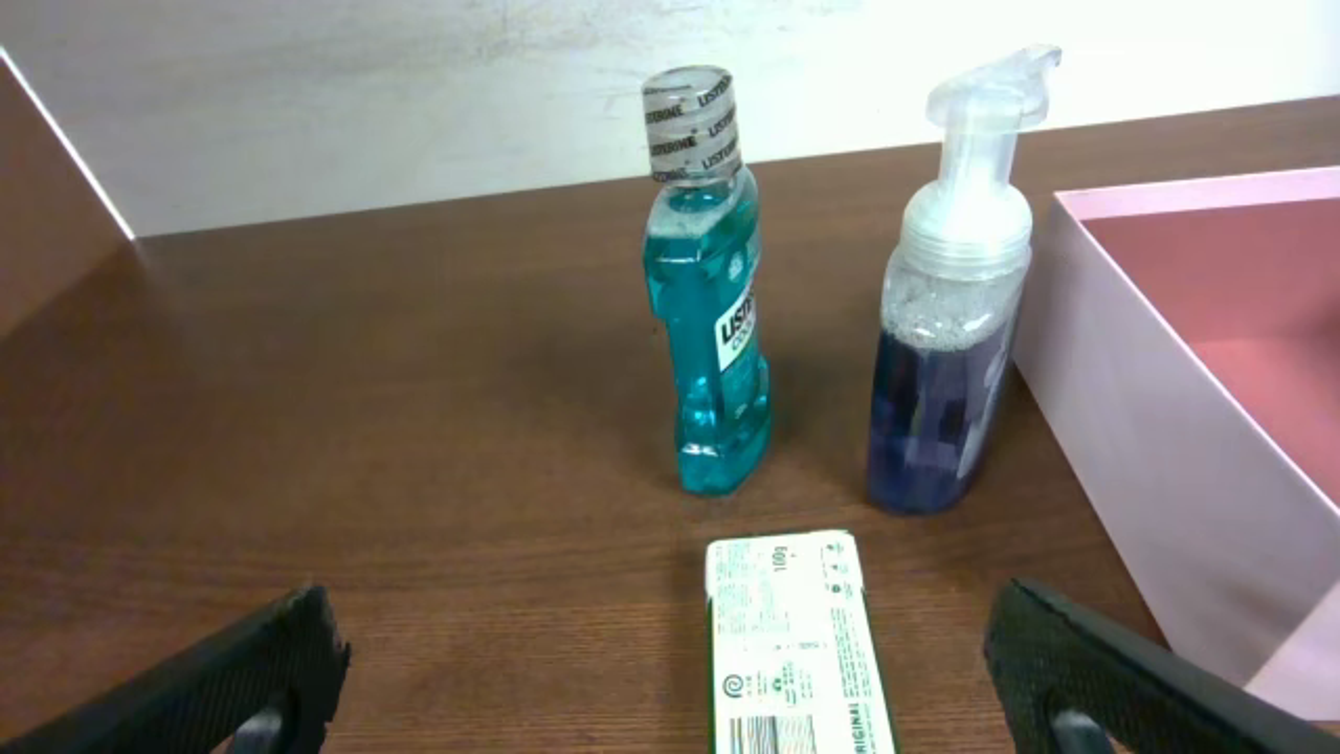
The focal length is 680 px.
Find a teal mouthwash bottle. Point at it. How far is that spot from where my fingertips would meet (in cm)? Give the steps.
Where the fingertips would meet: at (666, 619), depth: about 9.5 cm
Teal mouthwash bottle: at (700, 252), depth: about 23.6 cm
Forward = object depth - fingertip depth = 23.6 - 9.5 = 14.1 cm
Right of the fingertips: about 1.0 cm
Down from the fingertips: about -7.8 cm
Total distance = sqrt(forward^2 + right^2 + down^2) = sqrt(14.1^2 + 1.0^2 + (-7.8)^2) = 16.1 cm
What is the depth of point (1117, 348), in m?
0.257
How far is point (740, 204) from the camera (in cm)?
24.5
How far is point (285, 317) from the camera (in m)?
0.492
